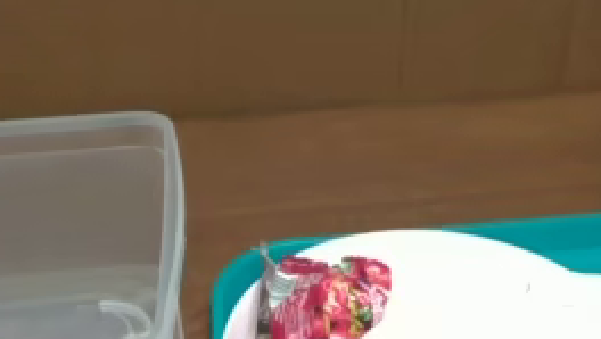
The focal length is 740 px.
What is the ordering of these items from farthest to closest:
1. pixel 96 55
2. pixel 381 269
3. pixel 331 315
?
pixel 96 55 > pixel 381 269 > pixel 331 315

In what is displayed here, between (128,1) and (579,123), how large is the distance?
365 mm

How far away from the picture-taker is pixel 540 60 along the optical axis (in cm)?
63.4

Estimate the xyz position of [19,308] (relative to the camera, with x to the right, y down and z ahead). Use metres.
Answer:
(-0.146, 0.072, 0.379)

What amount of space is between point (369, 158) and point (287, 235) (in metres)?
0.12

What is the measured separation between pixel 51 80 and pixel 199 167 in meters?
0.15

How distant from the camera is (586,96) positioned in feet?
2.11

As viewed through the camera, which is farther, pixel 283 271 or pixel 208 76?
pixel 208 76

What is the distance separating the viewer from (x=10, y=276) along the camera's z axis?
15.13 inches

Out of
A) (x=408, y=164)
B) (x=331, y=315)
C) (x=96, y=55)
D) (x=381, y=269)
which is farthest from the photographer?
(x=96, y=55)

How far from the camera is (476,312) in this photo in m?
0.37

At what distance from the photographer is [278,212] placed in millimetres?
479

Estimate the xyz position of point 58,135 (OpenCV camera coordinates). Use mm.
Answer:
(-114, -16, 349)

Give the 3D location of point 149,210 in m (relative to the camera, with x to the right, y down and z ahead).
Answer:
(-0.076, 0.021, 0.369)

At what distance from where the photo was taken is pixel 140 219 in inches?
14.64

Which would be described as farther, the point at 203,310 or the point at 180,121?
the point at 180,121

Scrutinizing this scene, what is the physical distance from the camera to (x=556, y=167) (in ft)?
1.73

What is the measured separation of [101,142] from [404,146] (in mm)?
272

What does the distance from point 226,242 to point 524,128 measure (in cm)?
27.4

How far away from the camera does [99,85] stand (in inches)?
23.60

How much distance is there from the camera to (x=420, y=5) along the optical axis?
1.962ft

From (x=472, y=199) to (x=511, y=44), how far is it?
0.19m

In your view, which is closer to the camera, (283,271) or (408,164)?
(283,271)
